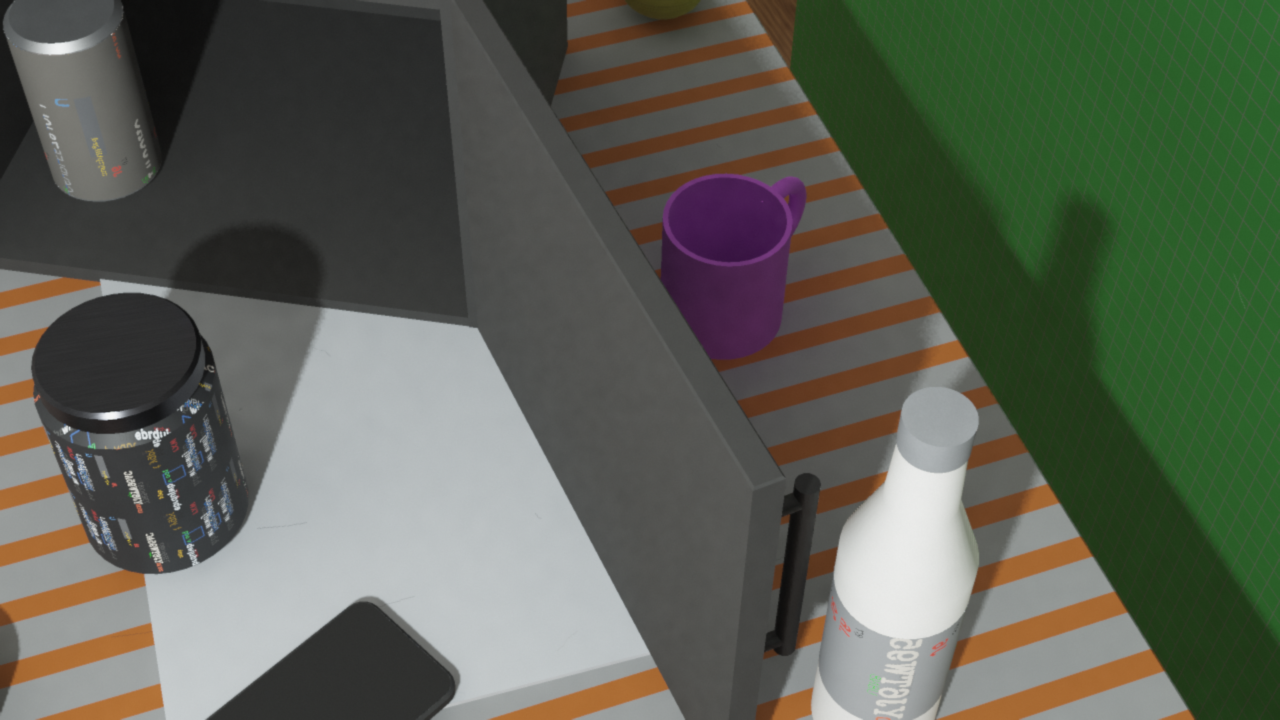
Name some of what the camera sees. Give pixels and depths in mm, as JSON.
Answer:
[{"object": "can", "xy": [85, 95], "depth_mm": 1002}, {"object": "mug", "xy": [730, 232], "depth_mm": 1027}]

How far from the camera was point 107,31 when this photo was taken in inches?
38.88

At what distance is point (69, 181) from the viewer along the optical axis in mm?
1055

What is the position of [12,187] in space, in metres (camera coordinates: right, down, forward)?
(-0.382, -0.105, 1.076)

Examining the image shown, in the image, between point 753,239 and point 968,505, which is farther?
point 753,239

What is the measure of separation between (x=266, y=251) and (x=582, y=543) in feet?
0.91

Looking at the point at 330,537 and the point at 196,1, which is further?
the point at 196,1

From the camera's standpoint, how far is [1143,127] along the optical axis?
1120 millimetres

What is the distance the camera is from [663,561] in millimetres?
801

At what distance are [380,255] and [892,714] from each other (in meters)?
0.42

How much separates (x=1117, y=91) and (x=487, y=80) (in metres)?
0.50

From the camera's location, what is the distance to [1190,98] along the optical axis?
106.1 cm

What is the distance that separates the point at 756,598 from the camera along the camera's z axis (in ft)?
2.34

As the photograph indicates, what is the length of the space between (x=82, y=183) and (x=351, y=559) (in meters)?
0.31

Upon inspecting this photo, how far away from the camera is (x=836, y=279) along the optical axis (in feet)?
3.44

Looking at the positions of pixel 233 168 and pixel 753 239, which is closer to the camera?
pixel 753 239

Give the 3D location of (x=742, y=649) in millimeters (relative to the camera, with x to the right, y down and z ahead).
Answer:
(43, 121, 741)

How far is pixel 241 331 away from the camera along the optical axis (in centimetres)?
101.4
